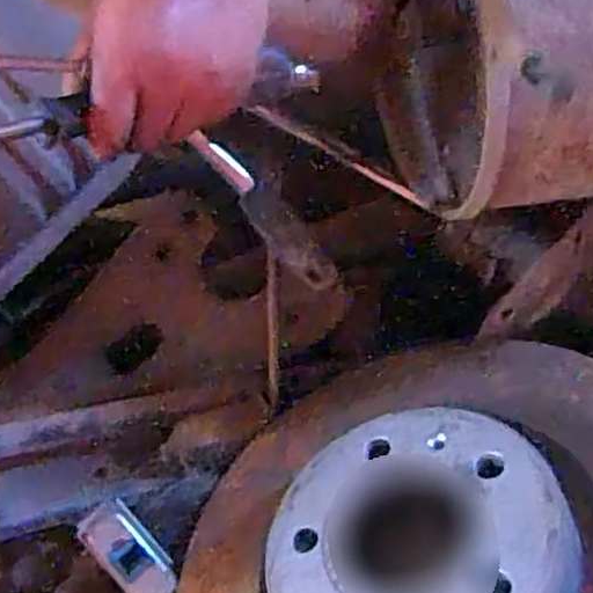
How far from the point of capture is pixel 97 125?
37.8 cm

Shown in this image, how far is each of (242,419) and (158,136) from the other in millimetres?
229

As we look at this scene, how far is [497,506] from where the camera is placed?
0.405m

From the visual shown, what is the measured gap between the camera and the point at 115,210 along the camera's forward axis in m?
0.585

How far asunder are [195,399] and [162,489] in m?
0.069

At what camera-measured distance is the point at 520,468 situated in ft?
1.354

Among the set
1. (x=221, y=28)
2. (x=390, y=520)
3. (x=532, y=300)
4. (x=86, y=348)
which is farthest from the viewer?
(x=86, y=348)

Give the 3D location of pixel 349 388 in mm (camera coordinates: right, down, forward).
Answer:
(35, 63, 548)

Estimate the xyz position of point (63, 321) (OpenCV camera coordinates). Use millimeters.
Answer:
(-173, 19, 580)

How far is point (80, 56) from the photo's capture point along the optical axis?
1.308 feet

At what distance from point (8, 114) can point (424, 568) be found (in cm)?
37.7

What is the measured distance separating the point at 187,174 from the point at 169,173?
13 millimetres

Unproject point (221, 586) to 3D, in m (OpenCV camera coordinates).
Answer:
(-0.046, 0.176, 0.478)

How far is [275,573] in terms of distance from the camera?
0.430m

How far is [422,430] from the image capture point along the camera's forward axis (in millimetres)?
455

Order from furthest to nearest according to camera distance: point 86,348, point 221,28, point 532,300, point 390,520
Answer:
point 86,348, point 532,300, point 390,520, point 221,28

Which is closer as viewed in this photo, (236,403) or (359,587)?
(359,587)

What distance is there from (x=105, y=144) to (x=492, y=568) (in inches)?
10.84

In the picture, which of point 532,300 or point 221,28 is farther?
point 532,300

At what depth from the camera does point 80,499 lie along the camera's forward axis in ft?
1.687

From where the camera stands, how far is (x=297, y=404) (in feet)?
1.815

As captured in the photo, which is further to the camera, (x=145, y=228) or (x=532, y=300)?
(x=145, y=228)

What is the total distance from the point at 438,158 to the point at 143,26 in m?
0.223
